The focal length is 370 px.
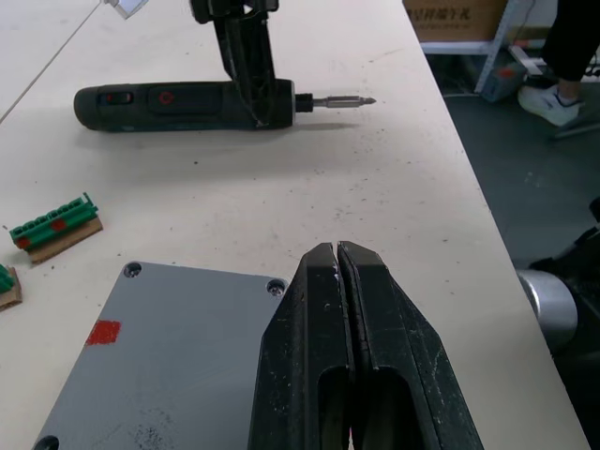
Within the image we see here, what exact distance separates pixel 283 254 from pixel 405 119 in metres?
0.170

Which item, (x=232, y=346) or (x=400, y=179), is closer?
(x=232, y=346)

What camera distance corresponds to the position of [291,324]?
0.066 meters

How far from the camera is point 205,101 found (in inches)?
10.93

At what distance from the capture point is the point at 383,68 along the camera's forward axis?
0.372m

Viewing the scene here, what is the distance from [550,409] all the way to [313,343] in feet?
0.577

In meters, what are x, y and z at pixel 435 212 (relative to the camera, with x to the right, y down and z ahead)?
(0.092, -0.007, 0.250)

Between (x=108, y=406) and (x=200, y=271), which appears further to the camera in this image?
(x=200, y=271)

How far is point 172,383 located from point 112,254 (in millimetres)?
131

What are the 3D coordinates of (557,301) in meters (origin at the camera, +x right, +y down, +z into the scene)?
(0.215, 0.065, 0.304)

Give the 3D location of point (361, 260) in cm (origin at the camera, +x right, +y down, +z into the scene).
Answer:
(1.3, 0.8, 7.9)

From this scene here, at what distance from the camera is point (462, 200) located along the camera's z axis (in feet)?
0.844

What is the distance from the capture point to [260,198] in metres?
0.256

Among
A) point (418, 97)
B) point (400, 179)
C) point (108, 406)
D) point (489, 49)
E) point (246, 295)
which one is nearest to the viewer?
point (108, 406)

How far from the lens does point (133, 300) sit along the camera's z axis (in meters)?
0.145

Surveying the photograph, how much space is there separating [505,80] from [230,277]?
4.846 feet

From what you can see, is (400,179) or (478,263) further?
(400,179)

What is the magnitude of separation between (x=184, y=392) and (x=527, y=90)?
1.559m

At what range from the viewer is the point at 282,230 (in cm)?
24.0

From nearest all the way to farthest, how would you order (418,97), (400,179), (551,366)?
(551,366)
(400,179)
(418,97)

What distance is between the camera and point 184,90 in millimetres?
278

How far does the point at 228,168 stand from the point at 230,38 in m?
0.088

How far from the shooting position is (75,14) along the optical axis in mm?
469
